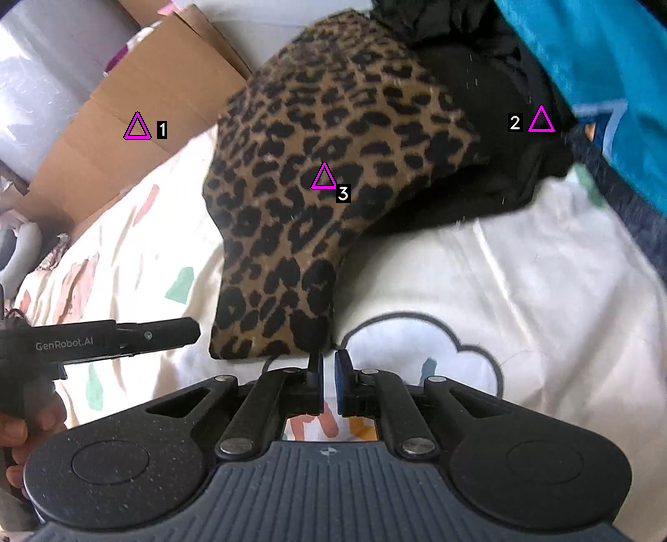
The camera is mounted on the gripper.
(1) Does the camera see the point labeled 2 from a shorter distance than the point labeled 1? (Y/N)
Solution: Y
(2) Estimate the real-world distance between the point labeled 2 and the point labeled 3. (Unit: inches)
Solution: 7.0
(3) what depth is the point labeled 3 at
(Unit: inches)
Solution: 7.5
